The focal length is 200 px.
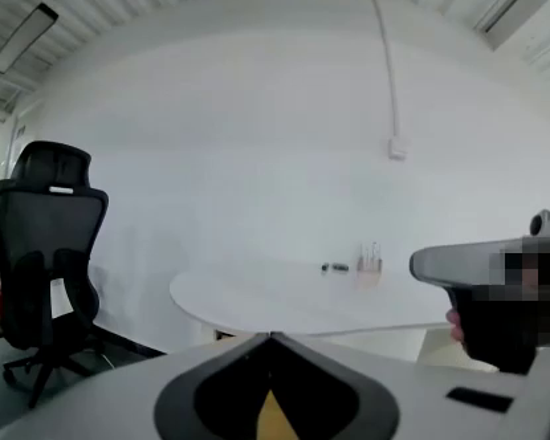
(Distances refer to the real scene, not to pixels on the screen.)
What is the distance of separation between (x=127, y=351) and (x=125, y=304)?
33.6cm

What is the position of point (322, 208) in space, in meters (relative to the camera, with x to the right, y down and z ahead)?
(0.209, -0.051, 0.867)

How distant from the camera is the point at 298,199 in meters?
0.878

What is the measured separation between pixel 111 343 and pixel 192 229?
3.395ft

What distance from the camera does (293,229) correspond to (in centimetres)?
87.4

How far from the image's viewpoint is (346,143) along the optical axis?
868 mm

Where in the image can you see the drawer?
(277, 419)

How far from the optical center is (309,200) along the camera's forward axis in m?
0.873

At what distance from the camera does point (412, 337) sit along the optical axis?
0.760 meters

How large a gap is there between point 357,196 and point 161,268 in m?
1.024

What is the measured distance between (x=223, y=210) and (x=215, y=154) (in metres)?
0.275

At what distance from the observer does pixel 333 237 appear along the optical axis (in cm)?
85.7

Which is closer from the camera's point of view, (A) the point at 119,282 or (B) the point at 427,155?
(B) the point at 427,155

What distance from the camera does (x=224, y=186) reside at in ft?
2.995

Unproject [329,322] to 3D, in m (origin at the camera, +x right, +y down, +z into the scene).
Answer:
(0.104, 0.192, 0.341)

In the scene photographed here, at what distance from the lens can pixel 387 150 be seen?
2.788 feet

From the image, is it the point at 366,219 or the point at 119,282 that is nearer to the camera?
the point at 366,219

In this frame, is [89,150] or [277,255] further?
[89,150]
